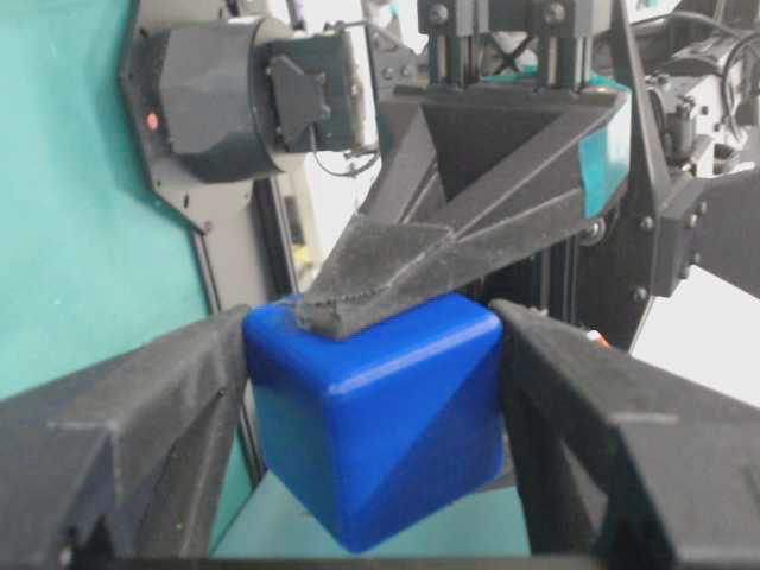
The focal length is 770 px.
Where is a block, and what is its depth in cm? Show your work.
Location: (381, 416)
Endpoints: (373, 327), (383, 540)
Apparent size = sqrt((383 - 373)**2 + (540 - 327)**2) = 213 px
True size ~ 4.2 cm
Distance = focal length * true size / apparent size = 770 * 4.2 / 213 = 15.2 cm
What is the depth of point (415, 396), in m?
0.143
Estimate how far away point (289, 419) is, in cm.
14.9
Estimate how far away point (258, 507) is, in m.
0.699
